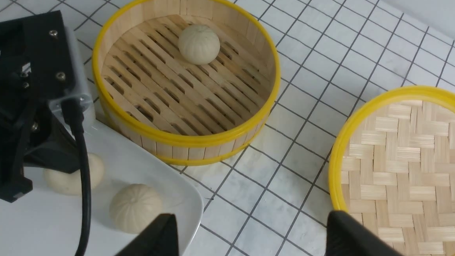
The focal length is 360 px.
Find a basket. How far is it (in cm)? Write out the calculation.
Position in the image: (189, 109)
Opposite edges: (95, 81), (279, 81)
Apparent size = 279 - 95 = 184 px
Actual size ≈ 20.9 cm
Depth = focal length × actual size / apparent size = 360 × 20.9 / 184 = 40.9 cm
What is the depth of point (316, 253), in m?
0.406
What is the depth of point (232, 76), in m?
0.467
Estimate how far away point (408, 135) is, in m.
0.437
